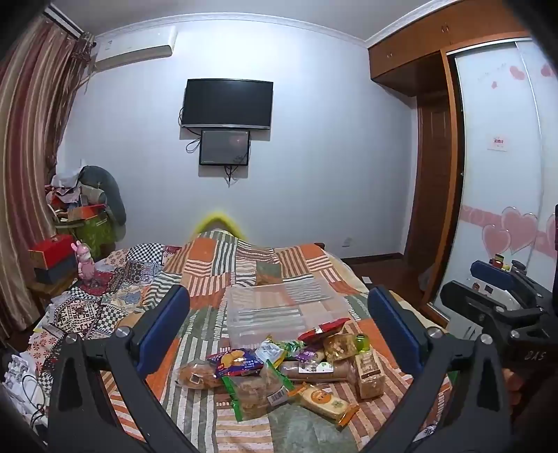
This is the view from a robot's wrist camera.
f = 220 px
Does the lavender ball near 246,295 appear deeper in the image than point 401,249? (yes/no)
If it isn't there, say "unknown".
unknown
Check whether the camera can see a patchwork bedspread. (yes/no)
yes
